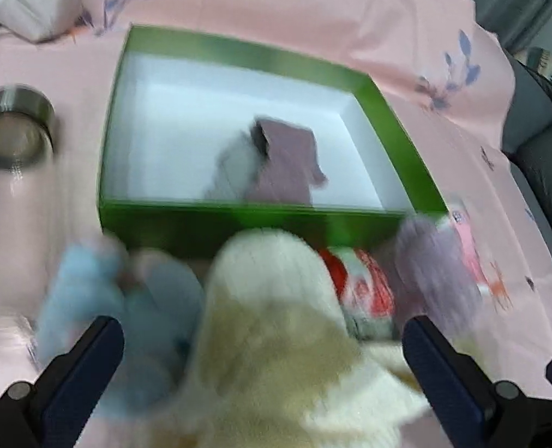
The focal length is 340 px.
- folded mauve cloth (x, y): (287, 158)
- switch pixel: No switch in this image.
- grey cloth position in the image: (235, 168)
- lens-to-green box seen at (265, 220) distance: 195 millimeters.
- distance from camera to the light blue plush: 129 millimeters.
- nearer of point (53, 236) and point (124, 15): Point (53, 236).
